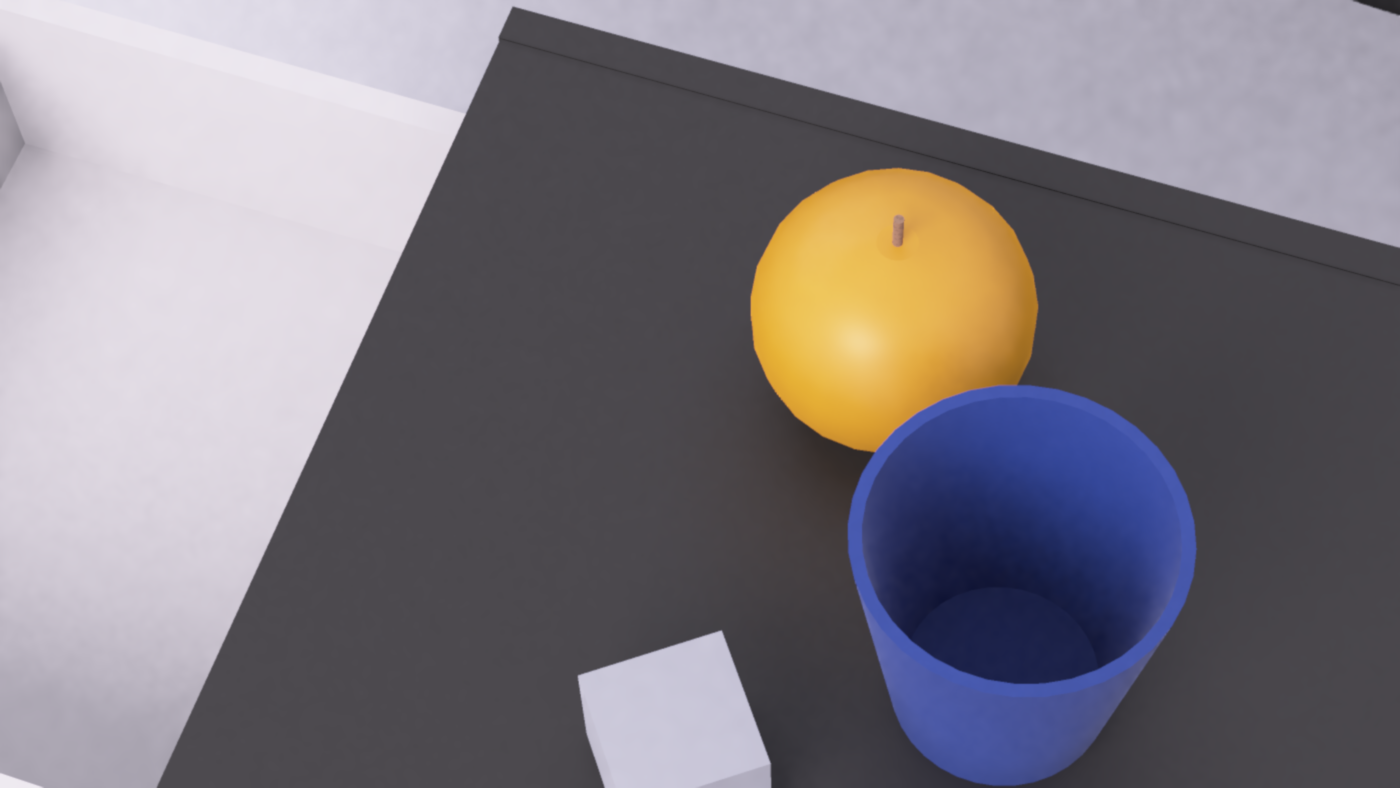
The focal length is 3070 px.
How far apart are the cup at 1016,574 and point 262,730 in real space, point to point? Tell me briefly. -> Looks like 183 millimetres.
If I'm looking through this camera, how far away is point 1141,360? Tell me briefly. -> 769 millimetres, roughly.
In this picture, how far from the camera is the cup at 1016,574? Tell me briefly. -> Looks like 730 millimetres.
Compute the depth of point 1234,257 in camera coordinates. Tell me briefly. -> About 782 millimetres.
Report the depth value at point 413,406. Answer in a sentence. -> The camera is 768 millimetres from point 413,406.
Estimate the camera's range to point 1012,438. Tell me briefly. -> Around 687 millimetres.
